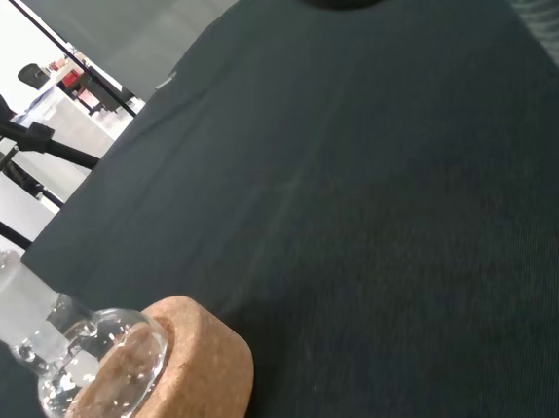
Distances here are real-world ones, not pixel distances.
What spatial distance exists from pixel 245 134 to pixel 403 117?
17.5cm

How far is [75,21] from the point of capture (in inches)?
87.38

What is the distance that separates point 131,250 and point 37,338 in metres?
0.235

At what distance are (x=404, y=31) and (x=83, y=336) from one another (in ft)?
0.849

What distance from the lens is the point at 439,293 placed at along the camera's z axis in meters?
0.186

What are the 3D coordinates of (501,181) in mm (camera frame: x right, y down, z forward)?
(76, -10, 203)

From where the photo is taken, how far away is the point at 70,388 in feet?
0.671

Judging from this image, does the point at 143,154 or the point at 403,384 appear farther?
the point at 143,154

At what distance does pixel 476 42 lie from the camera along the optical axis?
286 mm

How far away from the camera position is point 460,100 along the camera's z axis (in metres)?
0.258

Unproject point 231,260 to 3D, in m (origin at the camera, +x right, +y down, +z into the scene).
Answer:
(-0.025, 0.027, 0.307)

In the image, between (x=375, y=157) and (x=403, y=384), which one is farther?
(x=375, y=157)

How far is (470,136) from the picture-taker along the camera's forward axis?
0.768ft

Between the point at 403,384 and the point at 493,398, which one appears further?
the point at 403,384

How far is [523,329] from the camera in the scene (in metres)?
0.156

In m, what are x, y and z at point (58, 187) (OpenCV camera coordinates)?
(-1.130, -0.112, 3.102)

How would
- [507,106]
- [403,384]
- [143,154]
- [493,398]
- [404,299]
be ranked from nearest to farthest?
1. [493,398]
2. [403,384]
3. [404,299]
4. [507,106]
5. [143,154]

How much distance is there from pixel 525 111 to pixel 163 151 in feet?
1.370

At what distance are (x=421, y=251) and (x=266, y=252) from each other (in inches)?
3.84

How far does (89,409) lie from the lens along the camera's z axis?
202 mm

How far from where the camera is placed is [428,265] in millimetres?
198

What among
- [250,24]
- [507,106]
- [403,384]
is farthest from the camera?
[250,24]

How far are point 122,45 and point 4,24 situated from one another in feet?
12.036
